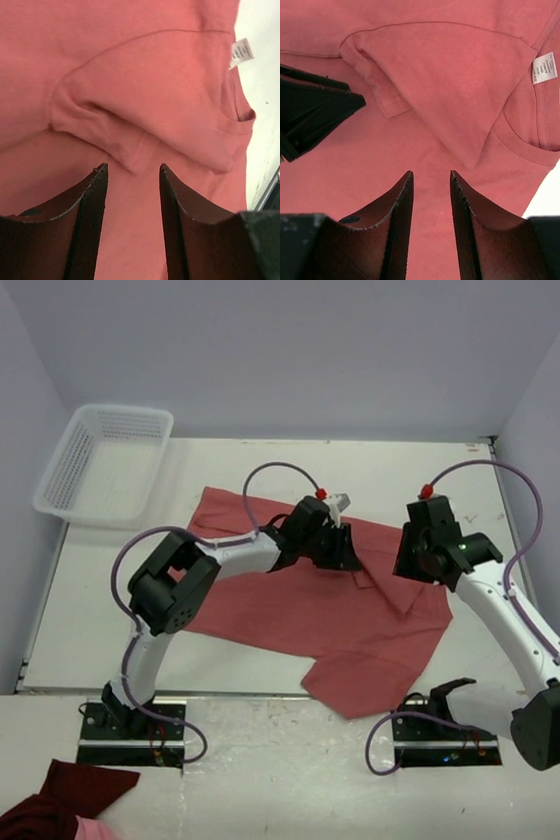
Along the gripper's pointing direction, would the sleeve at (436, 75) lie beyond a 3 in advance?

yes

lateral delta fingertips to the sleeve at (436, 75)
In inches, please. Reply in plain English.

To line the gripper up with the sleeve at (436, 75), it needs to move 0.1 in to the right.

